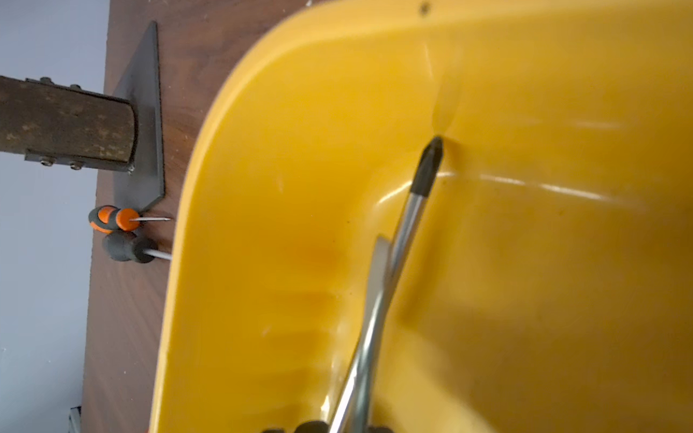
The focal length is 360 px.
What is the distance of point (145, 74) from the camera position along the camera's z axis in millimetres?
314

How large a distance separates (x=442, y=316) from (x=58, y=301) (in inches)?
23.38

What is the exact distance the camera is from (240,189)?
0.326 ft

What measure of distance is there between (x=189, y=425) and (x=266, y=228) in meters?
0.07

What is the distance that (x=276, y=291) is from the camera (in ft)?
0.40

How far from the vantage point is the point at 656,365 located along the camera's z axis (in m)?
0.08

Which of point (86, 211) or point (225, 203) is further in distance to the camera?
point (86, 211)

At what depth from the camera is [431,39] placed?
5.9cm

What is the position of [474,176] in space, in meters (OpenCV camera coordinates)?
(0.036, -0.010, 0.109)

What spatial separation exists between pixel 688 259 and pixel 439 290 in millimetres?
55

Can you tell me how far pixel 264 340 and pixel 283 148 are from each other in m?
0.07

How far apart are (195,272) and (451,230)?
0.08 metres

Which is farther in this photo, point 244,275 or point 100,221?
point 100,221

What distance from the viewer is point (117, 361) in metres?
0.35

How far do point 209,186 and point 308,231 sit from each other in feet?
0.12

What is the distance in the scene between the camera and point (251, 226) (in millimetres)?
107

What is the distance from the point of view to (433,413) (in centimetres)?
11.3

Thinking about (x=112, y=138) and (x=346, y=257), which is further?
(x=112, y=138)

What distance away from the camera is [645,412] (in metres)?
0.08

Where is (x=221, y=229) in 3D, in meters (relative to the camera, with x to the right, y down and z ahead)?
(-0.036, 0.004, 0.102)

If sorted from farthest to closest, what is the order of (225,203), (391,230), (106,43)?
1. (106,43)
2. (391,230)
3. (225,203)

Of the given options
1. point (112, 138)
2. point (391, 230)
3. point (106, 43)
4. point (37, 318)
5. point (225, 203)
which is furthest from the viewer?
point (37, 318)

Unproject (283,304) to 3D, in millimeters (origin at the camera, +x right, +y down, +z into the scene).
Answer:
(-22, 29, 123)
